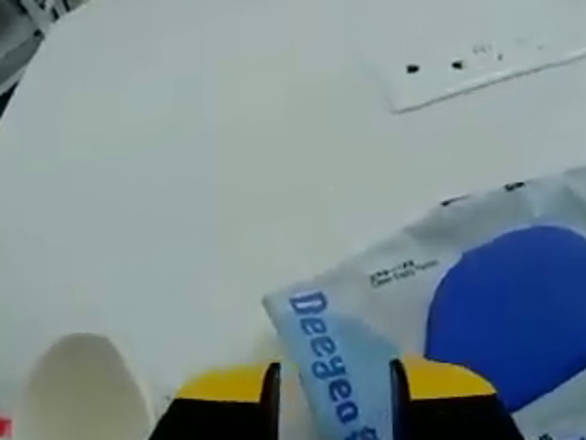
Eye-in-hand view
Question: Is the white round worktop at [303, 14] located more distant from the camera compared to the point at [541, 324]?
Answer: Yes.

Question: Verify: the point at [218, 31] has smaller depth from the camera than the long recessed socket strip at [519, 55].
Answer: No.

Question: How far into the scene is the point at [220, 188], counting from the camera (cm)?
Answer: It's about 25.0 cm away.

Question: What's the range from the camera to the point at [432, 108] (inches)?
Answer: Its depth is about 9.5 in.

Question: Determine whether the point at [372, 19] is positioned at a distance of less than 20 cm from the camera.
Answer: No.

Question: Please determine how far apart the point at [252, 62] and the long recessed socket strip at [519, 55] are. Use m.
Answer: Straight line: 0.219 m.

